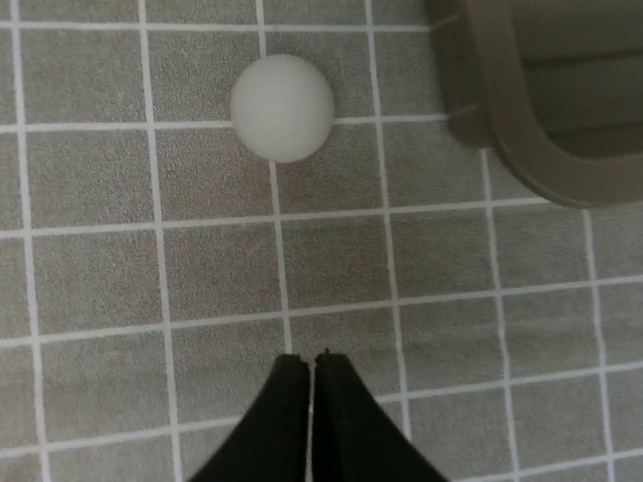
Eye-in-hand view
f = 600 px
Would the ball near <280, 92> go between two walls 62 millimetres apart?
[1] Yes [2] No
1
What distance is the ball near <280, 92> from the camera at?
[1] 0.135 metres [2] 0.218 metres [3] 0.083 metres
2
